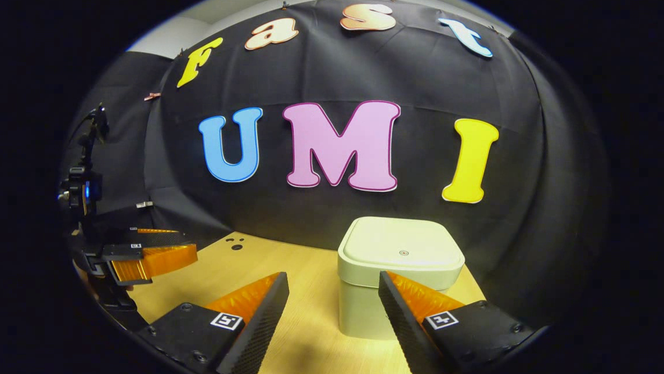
Assess if the surface at <187, 168> is at a larger distance from the camera than the surface at <439, 150>. (yes/no)
yes
Estimate depth: the surface at <212, 102>. Reply in plain English.
The z-distance from the camera to the surface at <212, 102> is 55.5 cm.
Taking the surface at <477, 122> as the closer one, how much farther is the surface at <317, 255>? Reply in plain English.
Seen from the camera, the surface at <317, 255> lies further off than the surface at <477, 122> by about 30.5 cm.
Distance between the surface at <439, 150> and the surface at <477, 122> please
Reply in plain English.
The real-world distance between the surface at <439, 150> and the surface at <477, 122> is approximately 17.1 cm.
Compute the depth of the surface at <338, 71> in camera coordinates. Reply in plain English.
Seen from the camera, the surface at <338, 71> lies at a depth of 46.7 cm.
